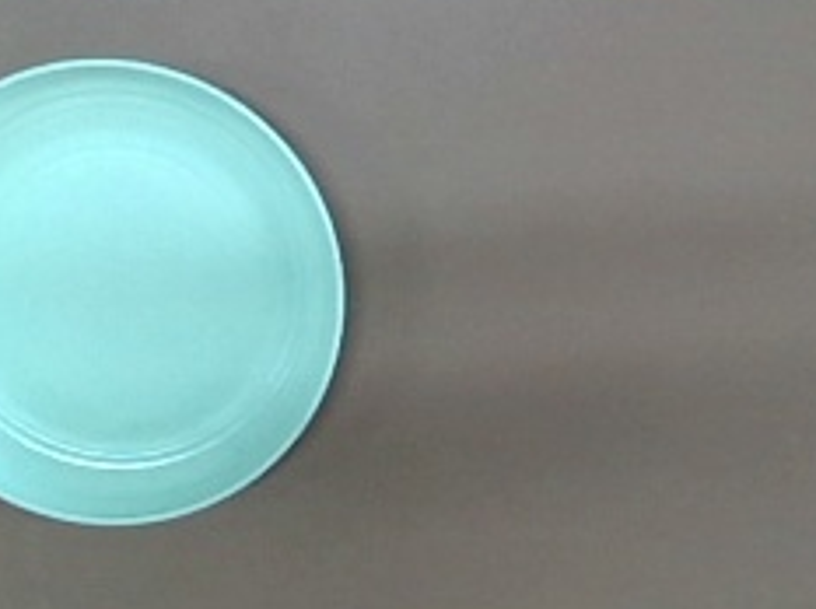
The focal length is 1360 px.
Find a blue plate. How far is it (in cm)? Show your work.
Pixel: (106, 278)
Edges: (105, 61), (105, 523)
Size in the image = 523 - 61 = 462 px
Physical size: about 19.8 cm
Distance from the camera = focal length * physical size / size in the image = 1360 * 19.8 / 462 = 58.3 cm
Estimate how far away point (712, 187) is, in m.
0.574
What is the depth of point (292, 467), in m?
0.596
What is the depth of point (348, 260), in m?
0.582
